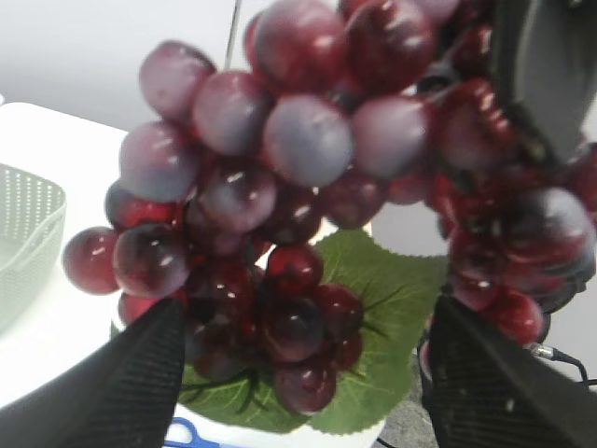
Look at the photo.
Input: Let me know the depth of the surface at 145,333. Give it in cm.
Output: Around 9.7 cm.
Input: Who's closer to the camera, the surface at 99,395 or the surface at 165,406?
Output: The surface at 99,395 is nearer the lens.
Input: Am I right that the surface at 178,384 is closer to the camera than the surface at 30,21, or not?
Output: yes
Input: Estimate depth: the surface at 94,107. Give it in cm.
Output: Roughly 77.9 cm.
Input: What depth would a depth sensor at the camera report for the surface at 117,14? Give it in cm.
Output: 69.6 cm or so.
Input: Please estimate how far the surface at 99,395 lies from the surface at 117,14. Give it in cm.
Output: I'd say 74.0 cm.
